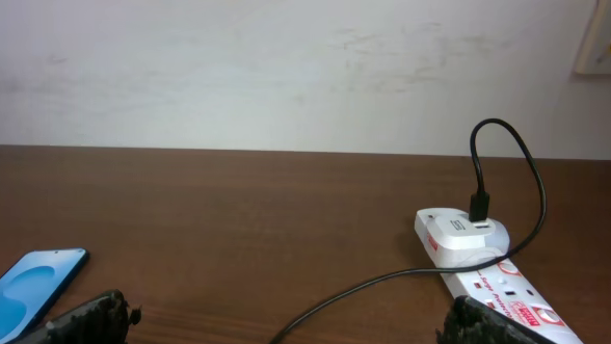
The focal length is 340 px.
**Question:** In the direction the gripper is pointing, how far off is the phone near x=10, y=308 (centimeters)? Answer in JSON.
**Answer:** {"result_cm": 16.6}

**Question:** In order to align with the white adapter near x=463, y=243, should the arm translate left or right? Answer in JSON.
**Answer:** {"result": "right"}

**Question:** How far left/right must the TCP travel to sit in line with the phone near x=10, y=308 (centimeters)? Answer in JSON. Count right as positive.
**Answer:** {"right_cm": -26.6}

